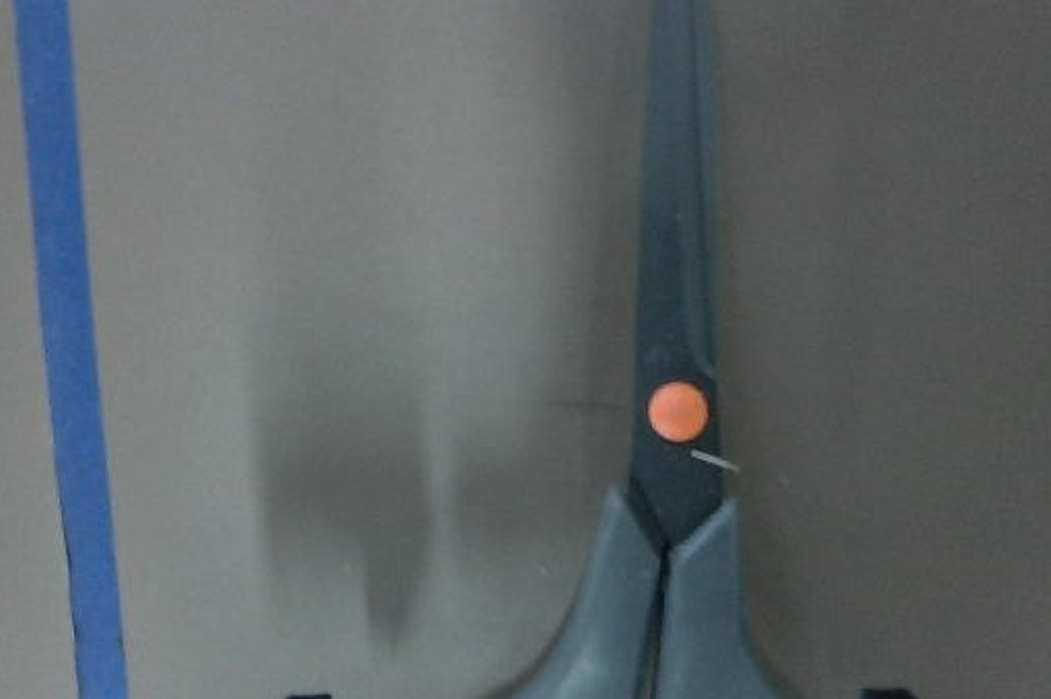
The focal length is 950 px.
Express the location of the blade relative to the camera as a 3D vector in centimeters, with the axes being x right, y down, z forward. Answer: [2.8, 2.0, 17.0]
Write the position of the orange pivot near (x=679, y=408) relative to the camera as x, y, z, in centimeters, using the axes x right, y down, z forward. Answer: [2.8, 0.6, 16.6]
